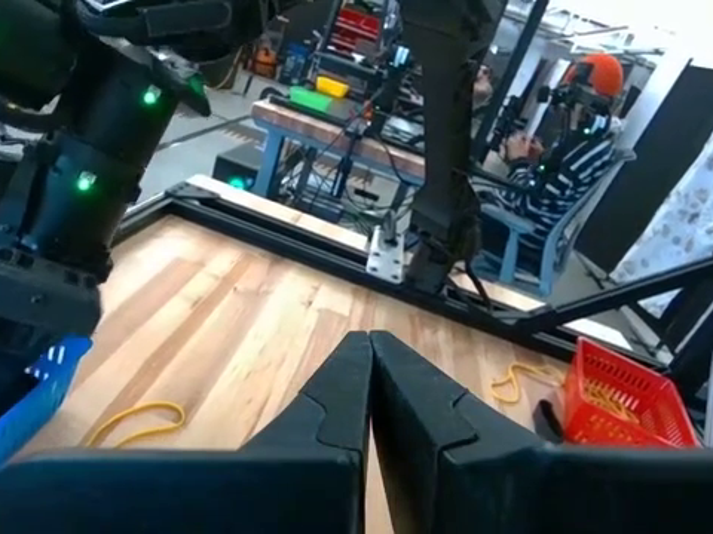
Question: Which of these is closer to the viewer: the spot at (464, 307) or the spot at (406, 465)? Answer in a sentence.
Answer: The spot at (406, 465) is nearer.

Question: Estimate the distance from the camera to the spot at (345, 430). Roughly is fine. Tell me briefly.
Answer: About 0.06 m.

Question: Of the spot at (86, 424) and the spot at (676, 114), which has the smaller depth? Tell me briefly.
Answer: Closer: the spot at (86, 424)

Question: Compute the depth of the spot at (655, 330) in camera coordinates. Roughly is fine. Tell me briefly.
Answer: 3.27 m from the camera.

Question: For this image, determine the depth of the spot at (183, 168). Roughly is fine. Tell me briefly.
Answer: Maybe 3.31 m.

